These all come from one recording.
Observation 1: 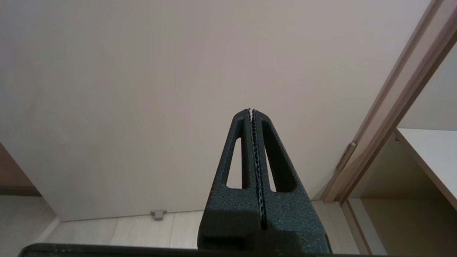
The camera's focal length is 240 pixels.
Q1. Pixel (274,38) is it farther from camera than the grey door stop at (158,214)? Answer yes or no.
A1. no

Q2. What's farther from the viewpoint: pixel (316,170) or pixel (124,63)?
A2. pixel (316,170)

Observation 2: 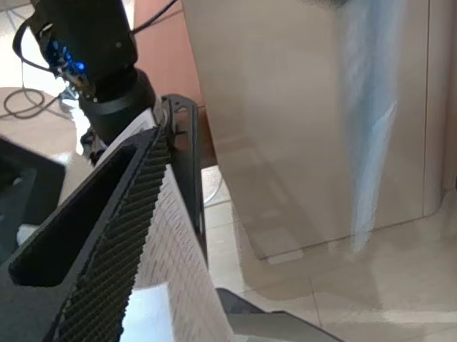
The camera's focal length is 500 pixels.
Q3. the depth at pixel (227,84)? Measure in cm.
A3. 79.3 cm

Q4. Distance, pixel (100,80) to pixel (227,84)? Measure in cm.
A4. 28.5 cm

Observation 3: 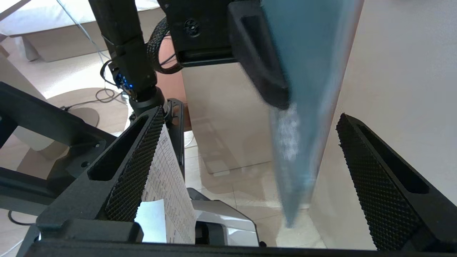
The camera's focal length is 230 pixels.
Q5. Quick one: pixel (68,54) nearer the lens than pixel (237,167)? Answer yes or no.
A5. no

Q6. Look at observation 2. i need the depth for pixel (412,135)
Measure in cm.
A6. 91.3 cm

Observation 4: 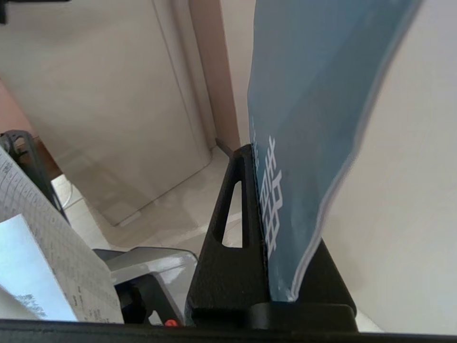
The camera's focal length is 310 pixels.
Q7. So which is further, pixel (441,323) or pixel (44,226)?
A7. pixel (441,323)

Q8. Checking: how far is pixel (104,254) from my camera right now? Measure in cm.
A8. 75.1 cm

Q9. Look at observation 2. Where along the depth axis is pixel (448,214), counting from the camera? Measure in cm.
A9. 100.3 cm

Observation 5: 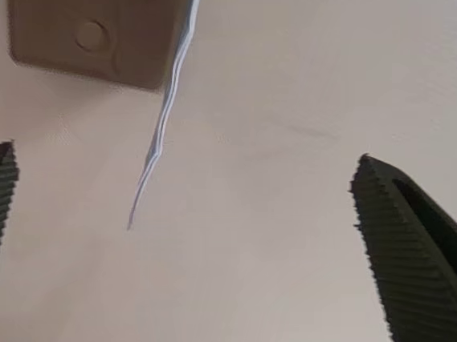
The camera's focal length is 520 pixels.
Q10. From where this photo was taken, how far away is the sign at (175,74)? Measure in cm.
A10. 23.8 cm

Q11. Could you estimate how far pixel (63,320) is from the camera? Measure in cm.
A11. 37.2 cm

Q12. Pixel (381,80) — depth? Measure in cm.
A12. 22.5 cm

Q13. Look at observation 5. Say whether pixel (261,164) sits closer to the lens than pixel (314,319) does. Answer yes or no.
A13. yes

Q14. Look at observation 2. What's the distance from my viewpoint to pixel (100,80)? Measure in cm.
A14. 54.2 cm

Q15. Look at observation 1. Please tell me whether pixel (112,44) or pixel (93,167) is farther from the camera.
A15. pixel (93,167)

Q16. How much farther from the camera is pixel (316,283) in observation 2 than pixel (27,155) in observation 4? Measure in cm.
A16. 48.3 cm

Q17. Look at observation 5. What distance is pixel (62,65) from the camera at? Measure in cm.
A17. 23.3 cm

